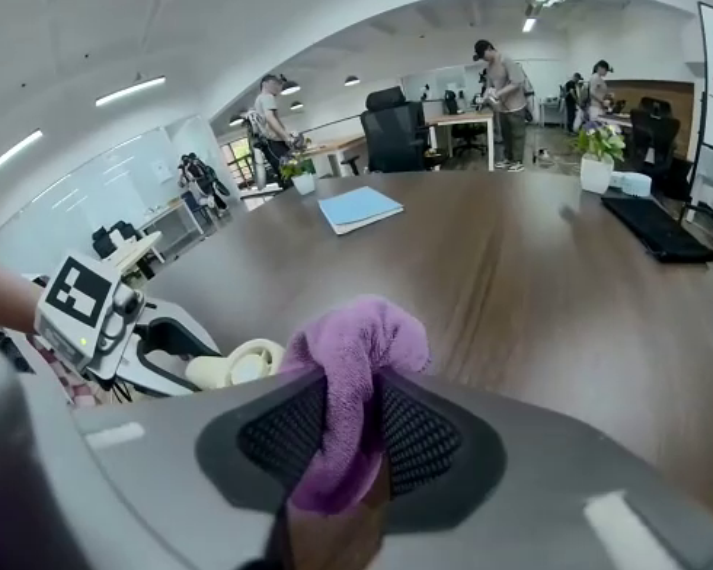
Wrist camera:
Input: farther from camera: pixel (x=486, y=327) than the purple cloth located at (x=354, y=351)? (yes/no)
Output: Yes.
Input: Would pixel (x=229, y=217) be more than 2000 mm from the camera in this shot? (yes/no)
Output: Yes.
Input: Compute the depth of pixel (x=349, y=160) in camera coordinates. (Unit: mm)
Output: Roughly 1617 mm.
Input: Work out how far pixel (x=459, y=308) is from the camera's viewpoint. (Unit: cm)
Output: Roughly 22.3 cm.
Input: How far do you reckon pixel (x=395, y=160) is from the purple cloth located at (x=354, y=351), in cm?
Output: Roughly 193.9 cm.
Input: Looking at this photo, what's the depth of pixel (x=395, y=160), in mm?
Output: Roughly 1676 mm.
